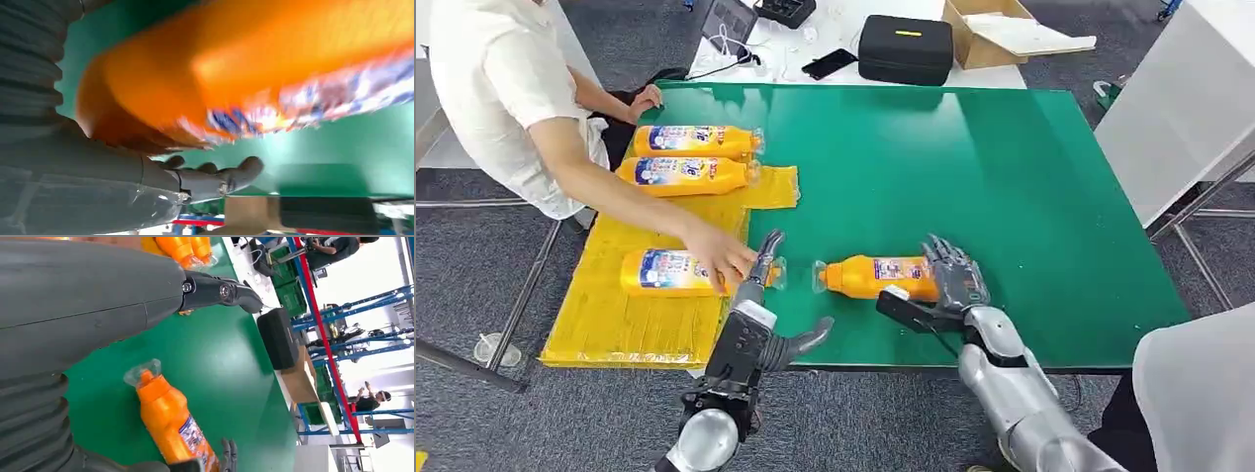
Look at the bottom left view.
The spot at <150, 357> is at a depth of 404 mm.
